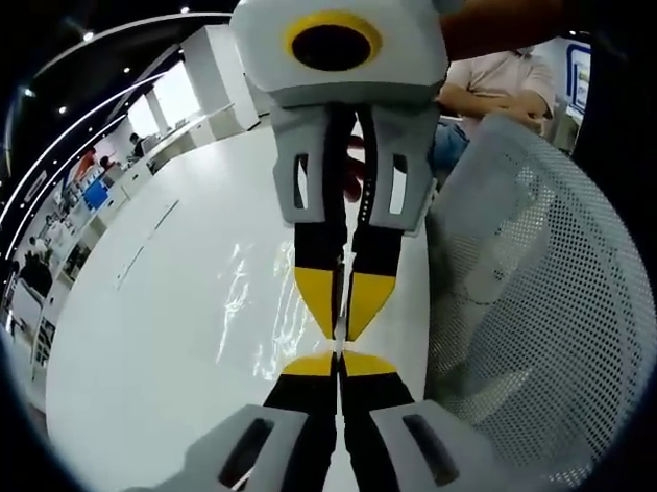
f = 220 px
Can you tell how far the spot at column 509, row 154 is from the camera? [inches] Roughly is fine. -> ~5 in.
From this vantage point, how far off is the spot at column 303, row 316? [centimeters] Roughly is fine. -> ~21 cm.
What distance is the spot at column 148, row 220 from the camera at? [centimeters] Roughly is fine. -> ~48 cm.
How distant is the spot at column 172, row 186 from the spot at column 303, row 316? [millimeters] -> ~708 mm.
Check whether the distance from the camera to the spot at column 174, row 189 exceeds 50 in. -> No.
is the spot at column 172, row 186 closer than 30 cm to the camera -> No.
